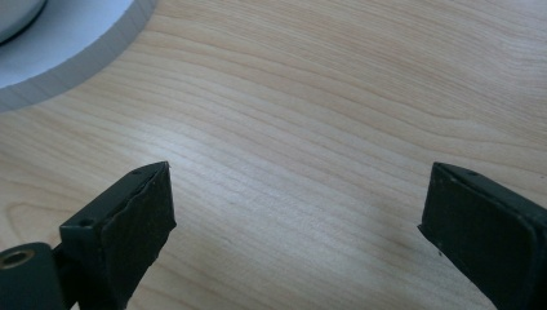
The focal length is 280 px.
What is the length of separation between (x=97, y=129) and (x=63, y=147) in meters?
0.017

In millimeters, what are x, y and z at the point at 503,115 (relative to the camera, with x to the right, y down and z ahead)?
(107, -18, 129)

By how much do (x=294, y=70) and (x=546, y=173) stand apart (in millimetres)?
120

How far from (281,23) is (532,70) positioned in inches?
5.12

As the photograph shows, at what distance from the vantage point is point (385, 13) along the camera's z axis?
0.525 ft

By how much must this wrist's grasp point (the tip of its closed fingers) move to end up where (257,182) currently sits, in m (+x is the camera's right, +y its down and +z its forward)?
(-0.016, 0.006, 0.011)

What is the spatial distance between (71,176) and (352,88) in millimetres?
141

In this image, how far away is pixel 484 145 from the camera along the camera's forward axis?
0.124m

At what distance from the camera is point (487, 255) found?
6.7 centimetres

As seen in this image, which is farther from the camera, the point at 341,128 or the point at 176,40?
the point at 176,40

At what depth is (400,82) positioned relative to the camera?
0.140 meters

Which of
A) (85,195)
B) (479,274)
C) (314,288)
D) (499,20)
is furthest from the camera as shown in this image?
(499,20)

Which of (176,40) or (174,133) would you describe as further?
(176,40)

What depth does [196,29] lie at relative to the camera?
6.41 inches

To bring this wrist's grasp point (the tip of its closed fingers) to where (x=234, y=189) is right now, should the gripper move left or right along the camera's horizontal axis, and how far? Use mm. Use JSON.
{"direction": "left", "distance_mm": 26}

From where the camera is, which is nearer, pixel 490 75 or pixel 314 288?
pixel 314 288

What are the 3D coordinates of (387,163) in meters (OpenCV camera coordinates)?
(0.051, 0.004, 0.124)

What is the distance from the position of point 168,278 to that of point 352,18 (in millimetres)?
161

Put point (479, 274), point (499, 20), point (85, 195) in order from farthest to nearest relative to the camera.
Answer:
point (499, 20), point (85, 195), point (479, 274)

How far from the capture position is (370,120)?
0.132m

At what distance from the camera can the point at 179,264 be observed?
112 millimetres

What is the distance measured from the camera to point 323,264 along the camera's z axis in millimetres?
108

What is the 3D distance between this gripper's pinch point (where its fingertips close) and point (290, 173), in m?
0.012

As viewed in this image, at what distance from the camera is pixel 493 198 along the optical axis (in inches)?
2.57

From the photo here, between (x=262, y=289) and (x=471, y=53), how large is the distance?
0.154m

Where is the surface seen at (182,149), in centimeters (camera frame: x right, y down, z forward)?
(-4.3, -0.3, 13.2)

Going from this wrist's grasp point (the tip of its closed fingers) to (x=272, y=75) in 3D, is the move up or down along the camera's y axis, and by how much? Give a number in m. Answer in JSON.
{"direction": "up", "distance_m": 0.048}
